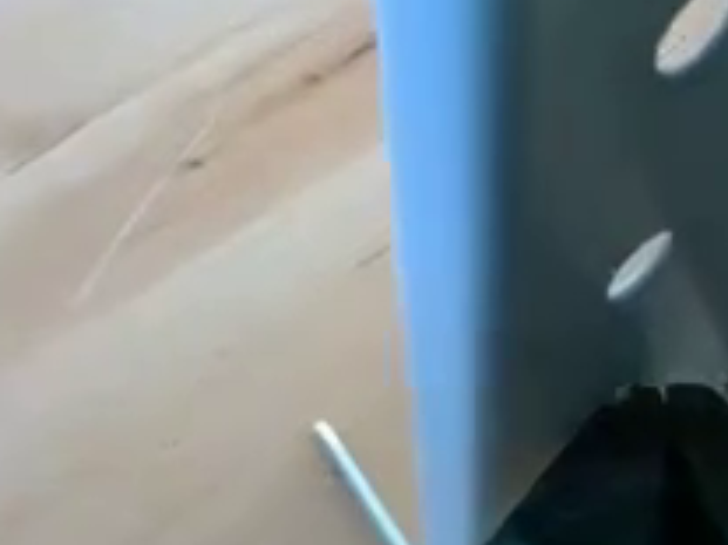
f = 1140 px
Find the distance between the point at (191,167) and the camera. approx. 26.8 cm
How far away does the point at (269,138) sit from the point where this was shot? approx. 27.1 cm
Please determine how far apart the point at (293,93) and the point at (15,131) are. approx. 6.2 cm
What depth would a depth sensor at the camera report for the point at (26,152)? approx. 27.0 cm
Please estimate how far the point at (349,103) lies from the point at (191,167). approx. 3.9 cm
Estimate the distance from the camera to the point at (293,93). approx. 27.7 cm
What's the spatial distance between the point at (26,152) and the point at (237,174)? approx. 4.7 cm
